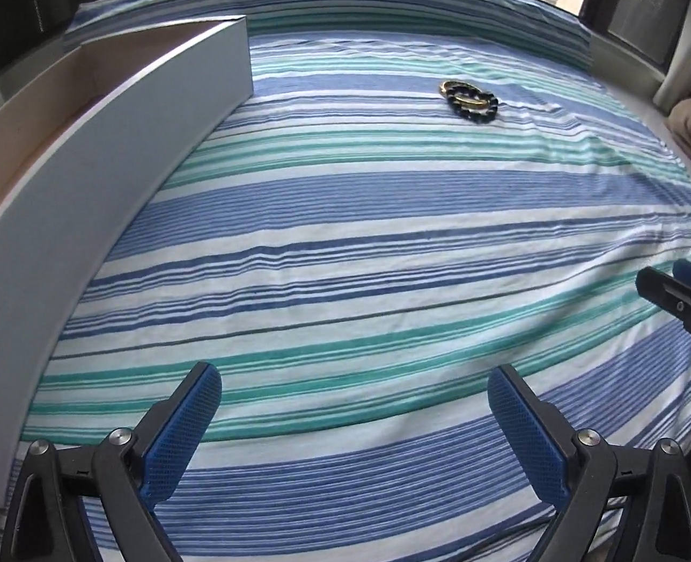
By how much does the camera's distance to the point at <410, 149> exceed its distance to the point at <293, 272> (meters)?
Around 0.076 m deeper.

which is nearer, the point at <594, 221> or the point at <607, 394>
The point at <607, 394> sits closer.

How far is the point at <475, 125> from where the picture was taken (meters)?
0.321 m from the camera.

Straight-line distance, the point at <293, 272> to the point at <229, 308> (meters)?
That's roughly 0.047 m.

How much distance separates the camera from the point at <126, 285> (meters)?
That's 0.198 m.

